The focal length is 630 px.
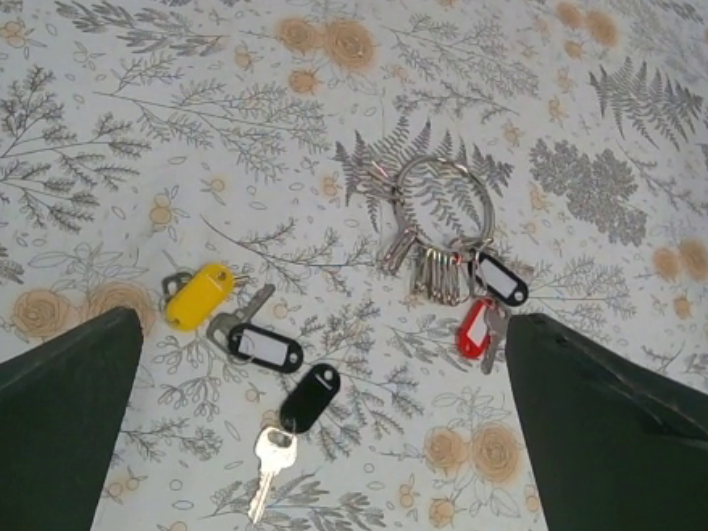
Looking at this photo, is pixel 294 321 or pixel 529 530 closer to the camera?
pixel 294 321

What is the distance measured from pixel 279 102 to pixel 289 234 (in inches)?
3.80

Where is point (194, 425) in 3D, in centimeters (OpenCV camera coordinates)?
(-8.9, 8.9, 35.0)

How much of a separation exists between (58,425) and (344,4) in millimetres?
441

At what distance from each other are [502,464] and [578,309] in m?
0.141

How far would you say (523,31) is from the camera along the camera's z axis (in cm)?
55.7

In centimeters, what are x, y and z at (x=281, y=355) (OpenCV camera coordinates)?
(-4.4, 5.4, 38.0)

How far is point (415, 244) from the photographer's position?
0.446 metres

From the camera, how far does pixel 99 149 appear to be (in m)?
0.368

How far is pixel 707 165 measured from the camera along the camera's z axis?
0.616 meters

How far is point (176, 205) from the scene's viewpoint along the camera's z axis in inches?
14.93

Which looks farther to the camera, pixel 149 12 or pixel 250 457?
pixel 149 12

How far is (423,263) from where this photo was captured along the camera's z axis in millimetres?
444

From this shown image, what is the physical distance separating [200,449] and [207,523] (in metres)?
0.039

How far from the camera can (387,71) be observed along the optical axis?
0.478m

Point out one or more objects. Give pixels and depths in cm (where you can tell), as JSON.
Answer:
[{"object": "floral table", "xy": [10, 45], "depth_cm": 36.2}, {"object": "red-tagged key", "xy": [478, 330], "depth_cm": 44.6}, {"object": "keyring", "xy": [437, 194]}]

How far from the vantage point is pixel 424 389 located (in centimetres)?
41.8
